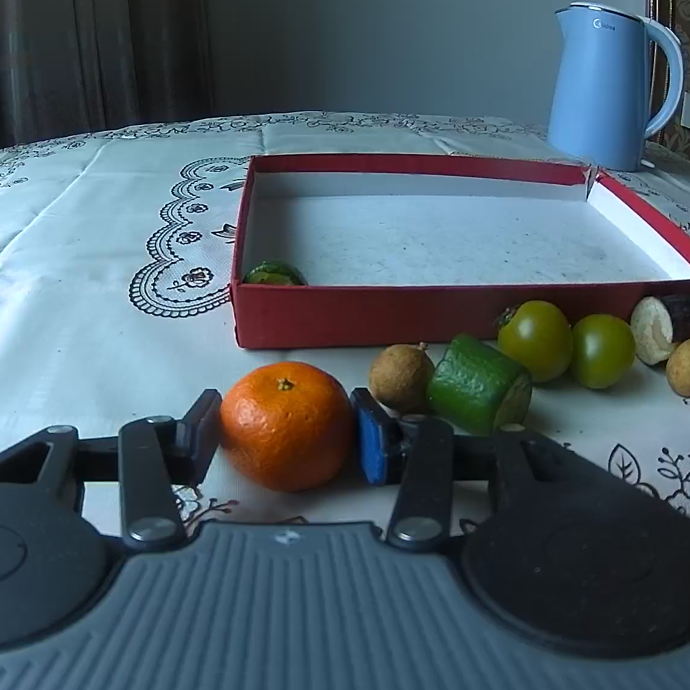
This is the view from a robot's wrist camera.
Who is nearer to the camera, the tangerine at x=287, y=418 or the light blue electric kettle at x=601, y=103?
the tangerine
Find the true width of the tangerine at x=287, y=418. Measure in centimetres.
about 4.0cm
